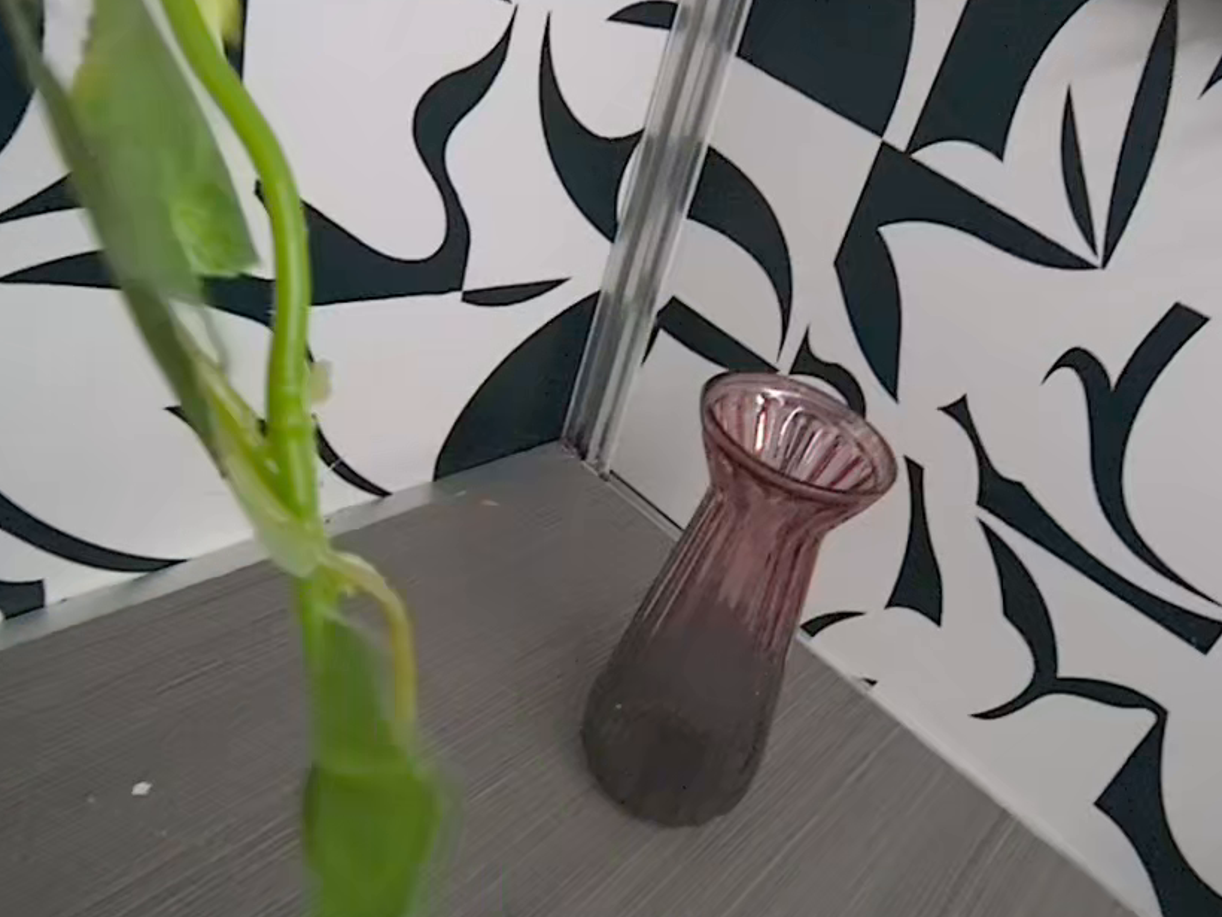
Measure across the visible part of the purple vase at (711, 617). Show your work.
Actual span ≈ 23.0 cm
Edges: (623, 806), (819, 389)
Apparent span = √((819 - 623)² + (806 - 389)²) = 461 px
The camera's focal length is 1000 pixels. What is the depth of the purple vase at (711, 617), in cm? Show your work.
Distance from the camera = focal length × actual span / apparent span = 1000 × 23.0 / 461 = 49.9 cm
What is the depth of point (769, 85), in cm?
69.2
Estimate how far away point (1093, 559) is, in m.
0.639
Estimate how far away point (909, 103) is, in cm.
63.7
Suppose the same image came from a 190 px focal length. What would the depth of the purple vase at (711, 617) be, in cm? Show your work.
Distance from the camera = focal length × actual span / apparent span = 190 × 23.0 / 461 = 9.5 cm
